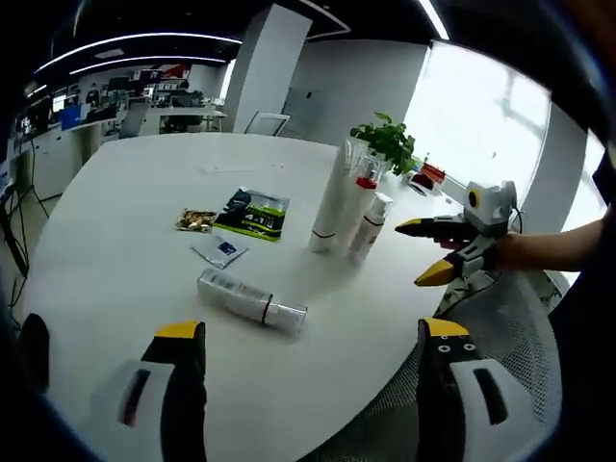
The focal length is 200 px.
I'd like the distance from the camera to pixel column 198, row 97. 278.5 centimeters
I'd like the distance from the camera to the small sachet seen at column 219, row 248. 27.5 centimeters
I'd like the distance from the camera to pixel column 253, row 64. 198.3 centimeters
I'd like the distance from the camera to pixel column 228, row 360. 15.6 centimeters
